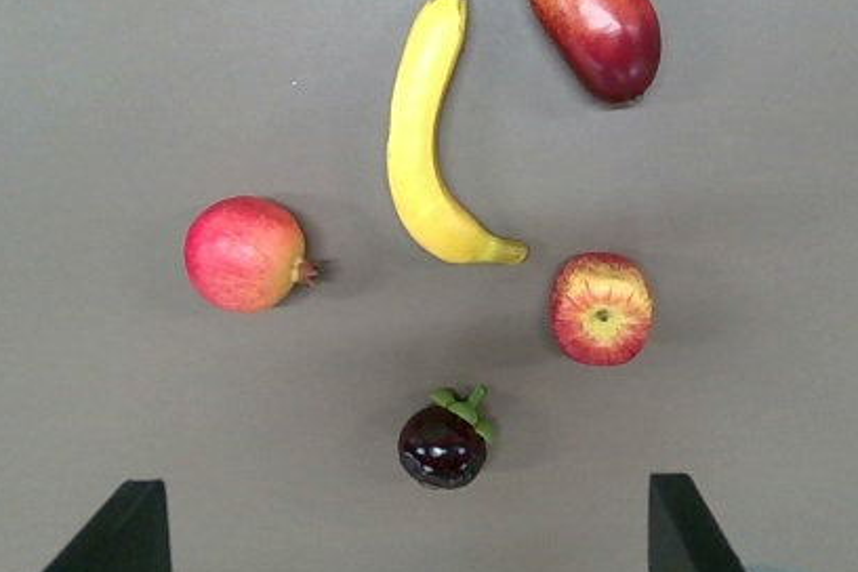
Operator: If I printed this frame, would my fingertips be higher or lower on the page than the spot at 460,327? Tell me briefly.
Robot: The fingertips are lower in the frame.
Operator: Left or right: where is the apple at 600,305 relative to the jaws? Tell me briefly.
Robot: Right for the apple at 600,305.
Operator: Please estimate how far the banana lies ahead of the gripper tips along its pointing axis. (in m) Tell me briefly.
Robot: Around 0.375 m to go.
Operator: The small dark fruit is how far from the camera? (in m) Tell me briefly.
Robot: I'd say 0.547 m.
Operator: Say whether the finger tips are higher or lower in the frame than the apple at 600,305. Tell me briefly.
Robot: In the frame, the finger tips appear lower than the apple at 600,305.
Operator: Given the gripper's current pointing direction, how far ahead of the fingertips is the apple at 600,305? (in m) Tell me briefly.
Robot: Something like 0.345 m.
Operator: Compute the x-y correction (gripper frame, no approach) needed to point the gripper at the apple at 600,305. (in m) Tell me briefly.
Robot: Move 0.094 m to the right and 0.042 m down.
